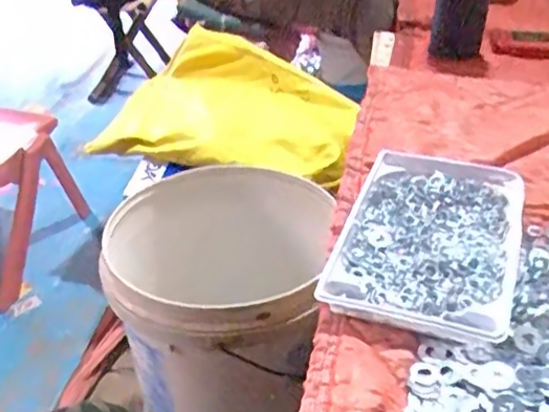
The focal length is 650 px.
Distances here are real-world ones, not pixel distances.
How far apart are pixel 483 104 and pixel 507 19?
16.0 cm

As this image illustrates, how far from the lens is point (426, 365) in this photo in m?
0.49

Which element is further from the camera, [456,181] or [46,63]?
[46,63]

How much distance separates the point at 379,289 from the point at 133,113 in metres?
0.70

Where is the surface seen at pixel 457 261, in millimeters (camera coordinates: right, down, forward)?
(160, 49, 569)

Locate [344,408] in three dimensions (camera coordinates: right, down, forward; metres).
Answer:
(0.050, 0.146, 0.467)

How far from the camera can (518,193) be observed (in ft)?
2.04

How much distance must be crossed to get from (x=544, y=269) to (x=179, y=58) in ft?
2.52

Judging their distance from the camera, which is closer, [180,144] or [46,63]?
[180,144]

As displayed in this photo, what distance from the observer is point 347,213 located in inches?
25.16

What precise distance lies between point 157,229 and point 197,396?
262mm

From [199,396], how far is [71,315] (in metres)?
0.53

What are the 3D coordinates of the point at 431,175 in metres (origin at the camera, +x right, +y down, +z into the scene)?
(0.157, -0.030, 0.652)

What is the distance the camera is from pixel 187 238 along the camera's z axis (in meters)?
0.96

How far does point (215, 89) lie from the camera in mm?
1102

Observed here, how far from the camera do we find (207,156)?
1.02 m

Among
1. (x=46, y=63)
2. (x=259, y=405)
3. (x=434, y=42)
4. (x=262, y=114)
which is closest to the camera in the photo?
(x=259, y=405)

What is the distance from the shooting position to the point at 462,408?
0.46 metres

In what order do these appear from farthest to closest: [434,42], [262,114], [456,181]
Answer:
[262,114] > [434,42] > [456,181]

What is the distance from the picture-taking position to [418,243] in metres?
0.58

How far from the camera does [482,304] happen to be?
1.689ft

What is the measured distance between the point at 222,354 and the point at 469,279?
0.30 meters

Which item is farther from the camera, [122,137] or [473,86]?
[122,137]
